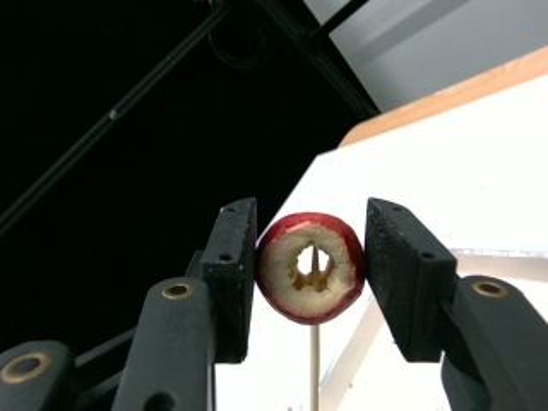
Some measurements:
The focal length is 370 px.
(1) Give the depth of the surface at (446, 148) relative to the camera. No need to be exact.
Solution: Roughly 0.37 m from the viewpoint.
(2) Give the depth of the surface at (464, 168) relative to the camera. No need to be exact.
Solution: Roughly 0.33 m from the viewpoint.
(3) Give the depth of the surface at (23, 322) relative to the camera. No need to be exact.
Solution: Roughly 1.03 m from the viewpoint.
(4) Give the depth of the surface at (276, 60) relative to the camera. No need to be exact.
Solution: Roughly 1.40 m from the viewpoint.
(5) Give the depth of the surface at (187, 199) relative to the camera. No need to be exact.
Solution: Roughly 1.24 m from the viewpoint.
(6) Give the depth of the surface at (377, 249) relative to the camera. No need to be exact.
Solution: Roughly 0.09 m from the viewpoint.
